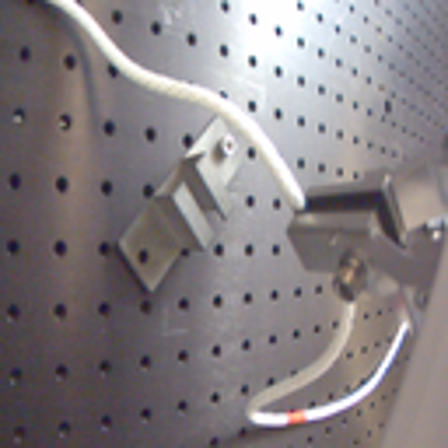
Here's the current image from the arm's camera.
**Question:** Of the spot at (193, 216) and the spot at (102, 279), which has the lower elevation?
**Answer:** The spot at (102, 279) is lower.

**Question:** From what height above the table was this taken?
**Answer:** The camera is at 0.188 m.

